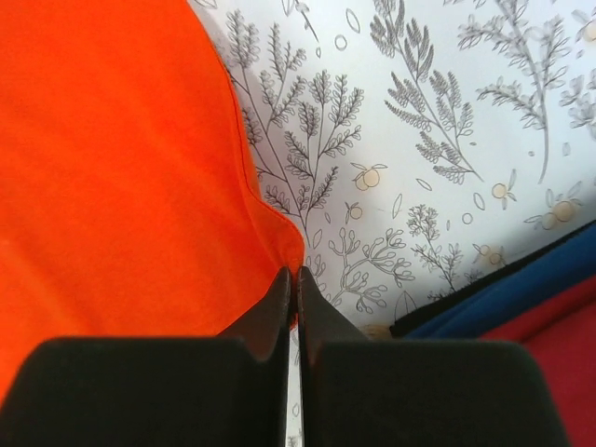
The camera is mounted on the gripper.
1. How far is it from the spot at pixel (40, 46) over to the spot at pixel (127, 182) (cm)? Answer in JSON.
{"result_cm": 7.3}
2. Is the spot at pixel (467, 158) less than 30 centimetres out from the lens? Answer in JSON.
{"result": true}
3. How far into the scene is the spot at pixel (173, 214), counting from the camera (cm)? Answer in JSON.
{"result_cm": 19.2}
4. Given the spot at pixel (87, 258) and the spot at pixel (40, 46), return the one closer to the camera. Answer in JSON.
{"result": "spot at pixel (40, 46)"}
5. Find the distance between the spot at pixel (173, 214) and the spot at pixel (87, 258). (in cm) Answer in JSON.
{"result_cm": 5.5}
